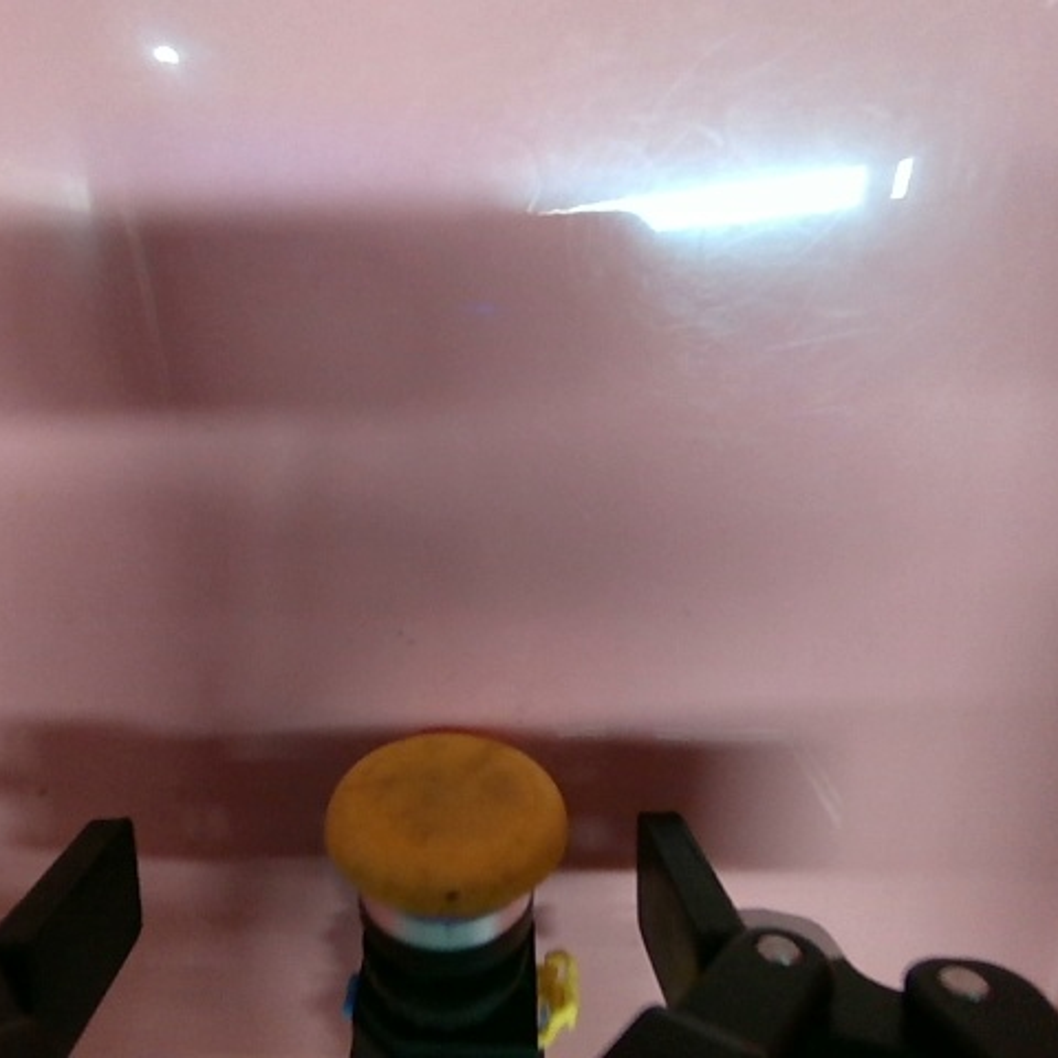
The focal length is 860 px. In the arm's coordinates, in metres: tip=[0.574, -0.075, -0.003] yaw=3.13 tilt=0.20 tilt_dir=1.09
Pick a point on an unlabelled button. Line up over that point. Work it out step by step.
Unlabelled button: pixel (446, 849)
Where the gripper would land: (390, 842)
Gap right in the image ≈ 0.013 m
Gap up in the image ≈ 0.018 m
Image right, in the arm's axes = (cos(yaw), sin(yaw)) = (cos(3.13), sin(3.13)) = (-1.000, 0.012)
Image up, in the arm's axes = (-sin(yaw), cos(yaw)) = (-0.012, -1.000)
Move = gap right · image right + gap up · image up = 0.013 · (-1.000, 0.012) + 0.018 · (-0.012, -1.000) = (-0.013, -0.018) m
Target = tip + move = (0.574, -0.075) + (-0.013, -0.018) = (0.561, -0.093) m
Length of the move = √((-0.013)² + (-0.018)²) = 0.022 m
Lined up before moving (within 0.02 m)? 0.022 ≥ 0.02, so no
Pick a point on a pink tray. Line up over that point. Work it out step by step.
Pink tray: pixel (441, 333)
Where the gripper would land: (390, 842)
Gap right in the image ≈ 0.011 m
Gap up in the image ≈ 0.096 m
Image right, in the arm's axes = (cos(yaw), sin(yaw)) = (cos(3.13), sin(3.13)) = (-1.000, 0.012)
Image up, in the arm's axes = (-sin(yaw), cos(yaw)) = (-0.012, -1.000)
Move = gap right · image right + gap up · image up = 0.011 · (-1.000, 0.012) + 0.096 · (-0.012, -1.000) = (-0.012, -0.096) m
Target = tip + move = (0.574, -0.075) + (-0.012, -0.096) = (0.562, -0.171) m
Length of the move = √((-0.012)² + (-0.096)²) = 0.097 m
Lined up before moving (within 0.02 m)? 0.097 ≥ 0.02, so no
